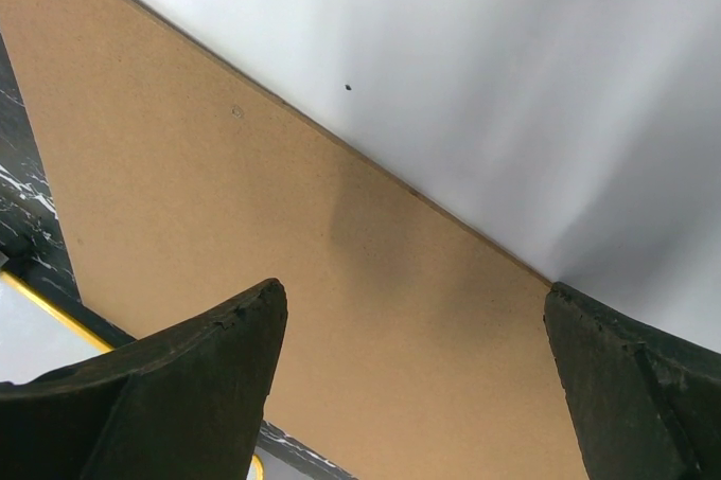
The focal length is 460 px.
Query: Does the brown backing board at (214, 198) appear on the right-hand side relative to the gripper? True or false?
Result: false
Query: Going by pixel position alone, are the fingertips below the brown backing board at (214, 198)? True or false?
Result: true
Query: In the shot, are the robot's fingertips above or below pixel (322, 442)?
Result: above
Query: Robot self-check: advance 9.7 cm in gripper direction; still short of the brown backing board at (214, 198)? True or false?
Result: false
